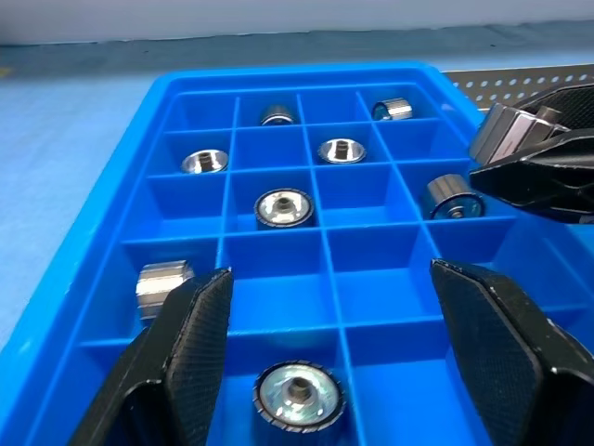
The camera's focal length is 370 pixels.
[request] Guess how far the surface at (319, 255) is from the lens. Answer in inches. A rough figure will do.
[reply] That's 8 in.
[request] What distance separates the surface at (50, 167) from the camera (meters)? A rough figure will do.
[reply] Close to 0.30 m.
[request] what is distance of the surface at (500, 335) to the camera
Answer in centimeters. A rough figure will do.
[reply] Around 7 cm.
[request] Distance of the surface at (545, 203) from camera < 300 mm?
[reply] Yes.
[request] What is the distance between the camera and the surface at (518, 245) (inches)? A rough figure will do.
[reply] The depth is 7 in.
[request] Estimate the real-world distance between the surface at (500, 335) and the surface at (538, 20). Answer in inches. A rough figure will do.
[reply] approx 28 in
